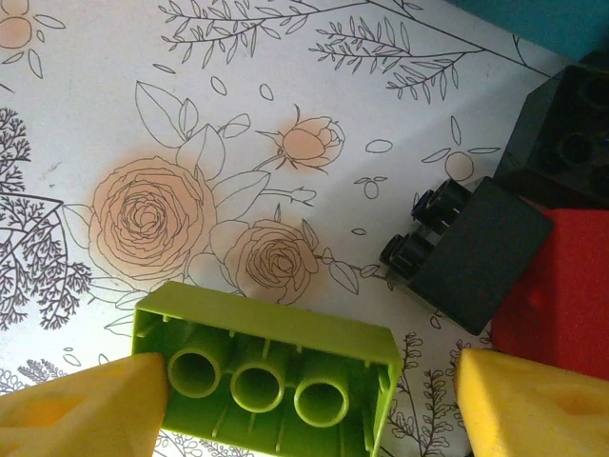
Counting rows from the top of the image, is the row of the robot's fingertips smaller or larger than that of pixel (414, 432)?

smaller

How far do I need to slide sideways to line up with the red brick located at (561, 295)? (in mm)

right: 55

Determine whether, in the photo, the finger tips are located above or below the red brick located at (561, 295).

below

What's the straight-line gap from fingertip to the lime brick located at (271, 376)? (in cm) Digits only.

1.1

